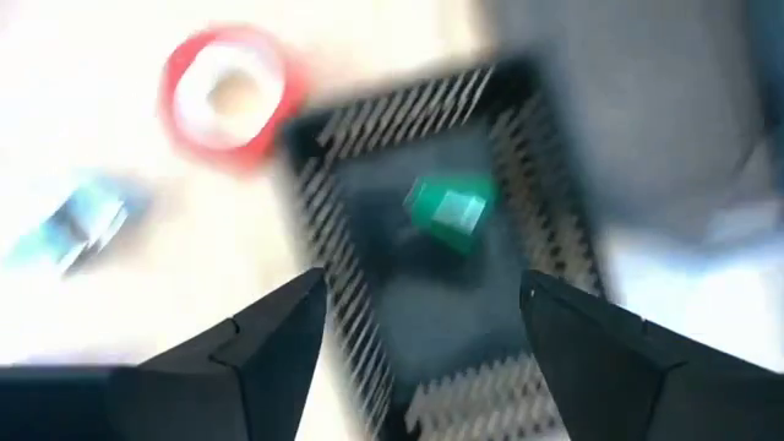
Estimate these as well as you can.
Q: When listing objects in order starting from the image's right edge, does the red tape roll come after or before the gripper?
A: After
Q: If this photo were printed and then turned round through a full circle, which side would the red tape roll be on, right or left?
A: Left
